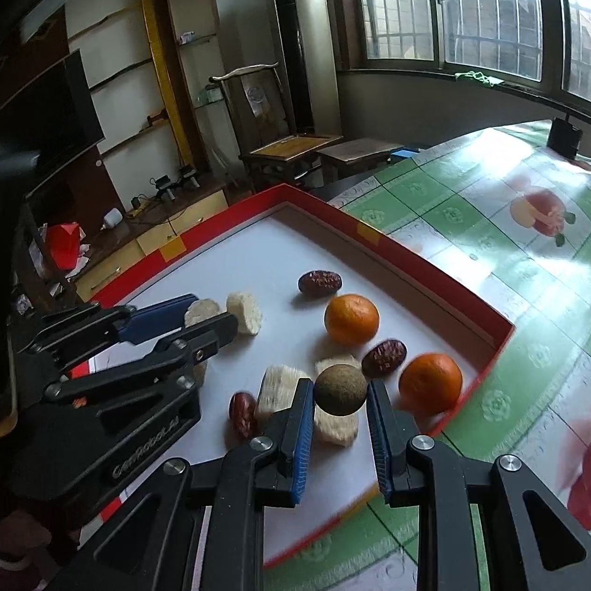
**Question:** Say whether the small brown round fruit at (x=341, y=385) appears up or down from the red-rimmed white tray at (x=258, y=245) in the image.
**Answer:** Down.

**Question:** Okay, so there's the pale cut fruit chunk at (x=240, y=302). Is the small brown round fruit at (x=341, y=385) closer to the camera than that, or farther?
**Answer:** Closer.

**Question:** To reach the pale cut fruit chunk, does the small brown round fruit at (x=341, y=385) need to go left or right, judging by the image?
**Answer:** Left.

